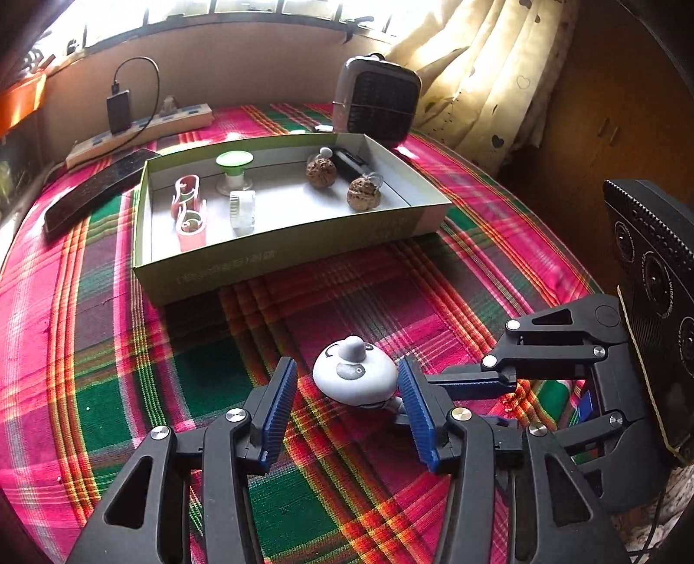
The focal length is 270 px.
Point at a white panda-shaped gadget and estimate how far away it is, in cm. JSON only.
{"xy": [354, 382], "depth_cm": 11.0}
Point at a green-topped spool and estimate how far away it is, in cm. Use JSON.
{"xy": [234, 169], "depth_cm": 19.4}
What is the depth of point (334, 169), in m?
0.229
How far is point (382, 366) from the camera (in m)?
0.116
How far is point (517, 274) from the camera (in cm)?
23.8
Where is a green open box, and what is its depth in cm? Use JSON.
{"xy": [282, 256], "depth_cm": 16.0}
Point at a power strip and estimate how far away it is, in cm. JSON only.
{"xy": [144, 137], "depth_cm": 25.8}
